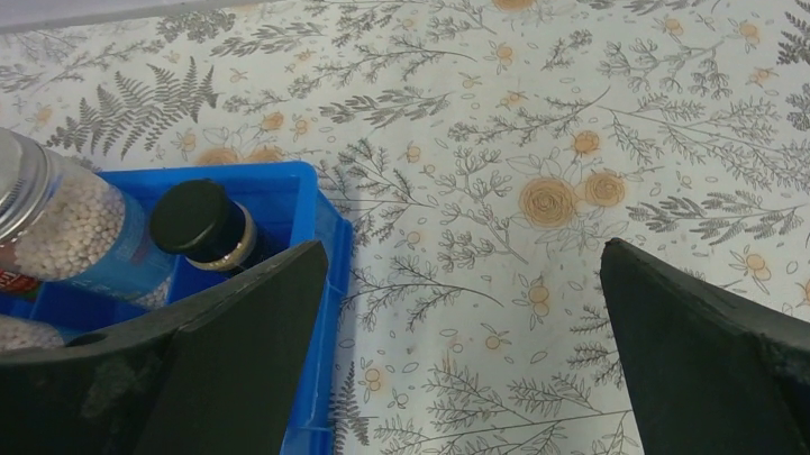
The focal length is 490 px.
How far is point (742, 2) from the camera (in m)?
0.398
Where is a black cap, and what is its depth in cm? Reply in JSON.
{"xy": [198, 224], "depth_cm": 23.9}
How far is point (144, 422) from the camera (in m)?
0.067
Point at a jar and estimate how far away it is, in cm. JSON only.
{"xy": [63, 224], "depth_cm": 23.0}
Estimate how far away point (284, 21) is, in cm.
45.1
